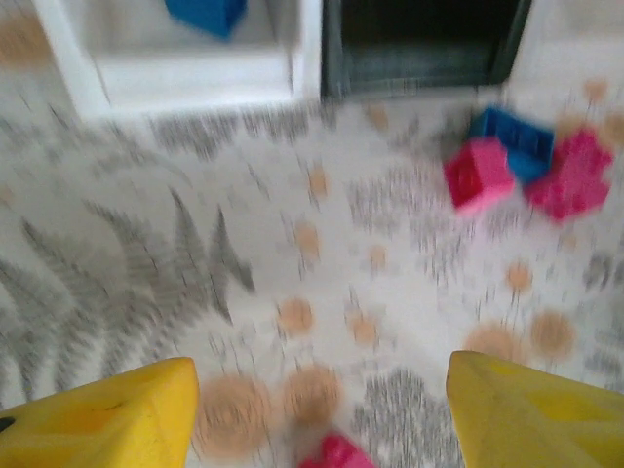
Is less or more of the black bin located at x=425, y=58 found on the photo's left half than on its right half? Return JSON. Answer: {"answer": "less"}
When adding a border on one side to centre the black bin located at x=425, y=58, which side gets the border, left or right? Return JSON. Answer: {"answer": "right"}
